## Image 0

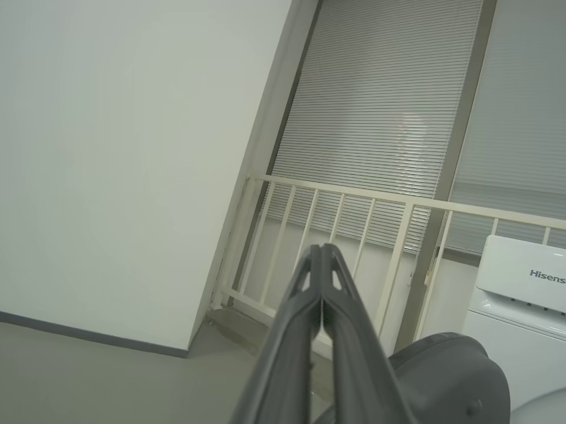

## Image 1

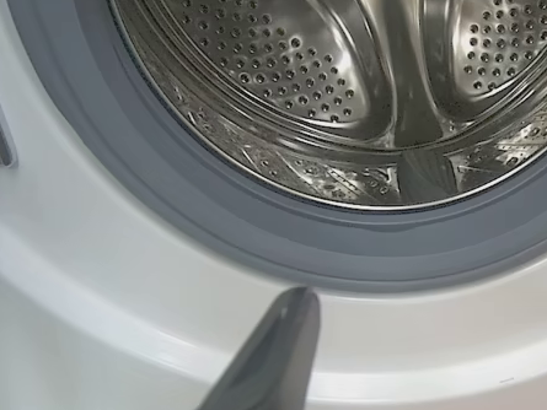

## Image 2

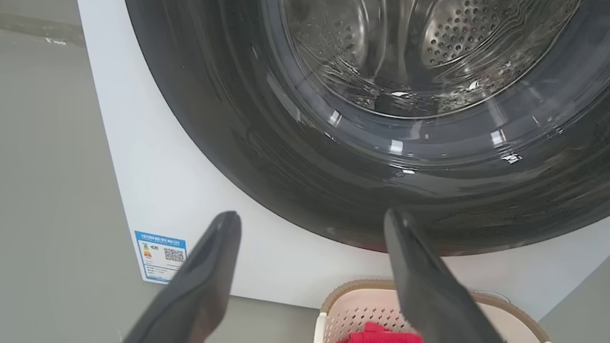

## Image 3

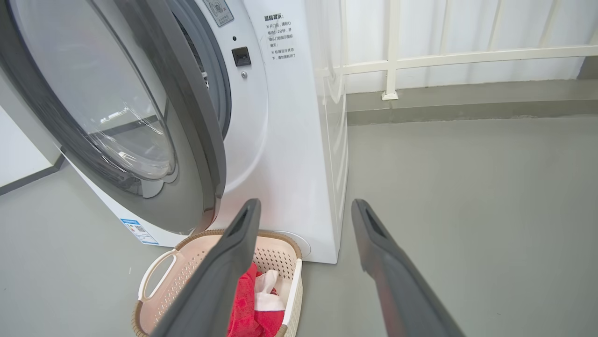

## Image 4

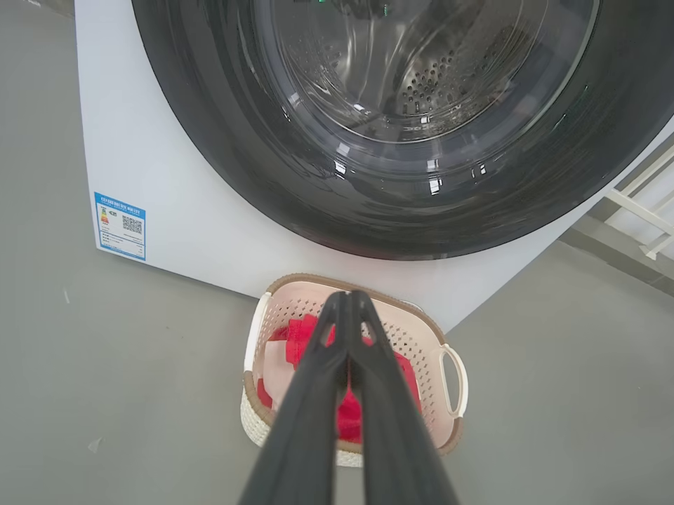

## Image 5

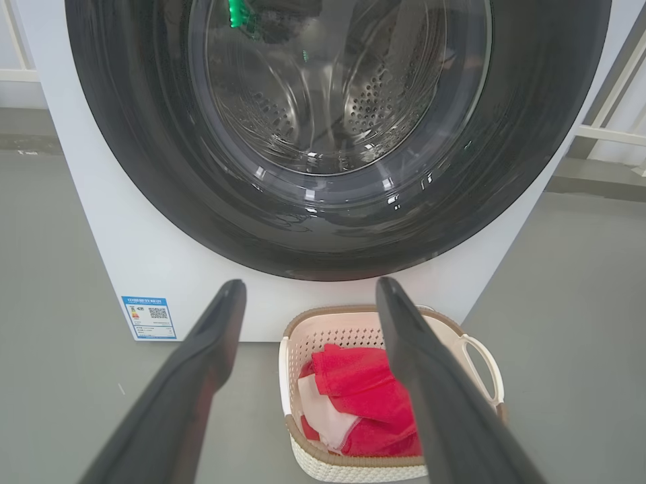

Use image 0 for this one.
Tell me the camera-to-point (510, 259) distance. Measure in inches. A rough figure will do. 17
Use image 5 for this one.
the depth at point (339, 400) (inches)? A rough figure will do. 19
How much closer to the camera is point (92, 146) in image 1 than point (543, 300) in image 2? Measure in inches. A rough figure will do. 7
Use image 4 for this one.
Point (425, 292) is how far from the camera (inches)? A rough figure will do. 22
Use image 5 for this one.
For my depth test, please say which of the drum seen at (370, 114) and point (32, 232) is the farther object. point (32, 232)
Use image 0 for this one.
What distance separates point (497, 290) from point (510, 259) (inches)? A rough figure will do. 2
